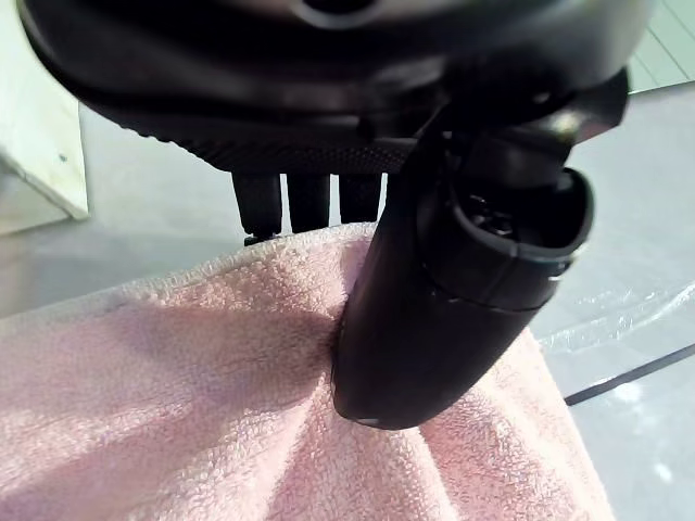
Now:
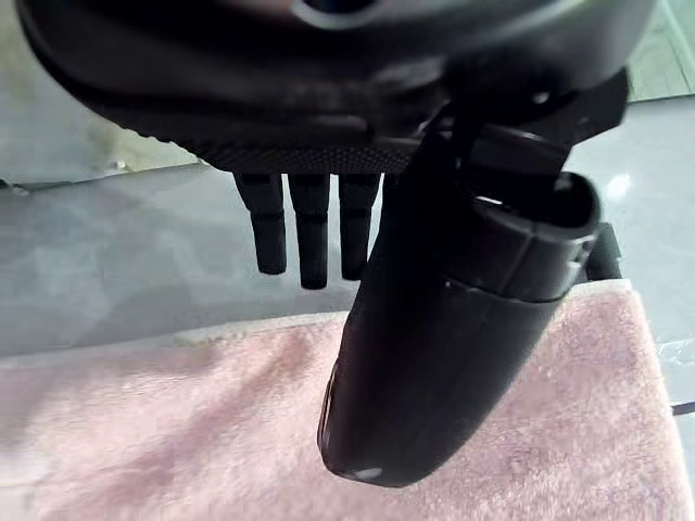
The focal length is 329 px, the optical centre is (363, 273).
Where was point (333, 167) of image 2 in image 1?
on the gripper
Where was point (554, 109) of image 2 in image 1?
on the gripper
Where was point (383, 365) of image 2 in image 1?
on the gripper
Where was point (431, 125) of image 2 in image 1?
on the gripper
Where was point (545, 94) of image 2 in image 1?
on the gripper
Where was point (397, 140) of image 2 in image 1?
on the gripper
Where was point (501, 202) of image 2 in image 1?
on the gripper
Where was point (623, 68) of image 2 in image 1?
on the gripper
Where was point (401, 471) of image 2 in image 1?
on the gripper
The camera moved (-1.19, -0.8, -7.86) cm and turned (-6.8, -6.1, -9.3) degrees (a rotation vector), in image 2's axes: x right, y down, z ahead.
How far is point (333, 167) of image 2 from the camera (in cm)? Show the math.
In image 1: it moves with the camera, so can't triangulate
Depth: about 7.5 cm
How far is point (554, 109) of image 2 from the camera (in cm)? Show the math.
In image 1: it moves with the camera, so can't triangulate
Depth: about 4.8 cm
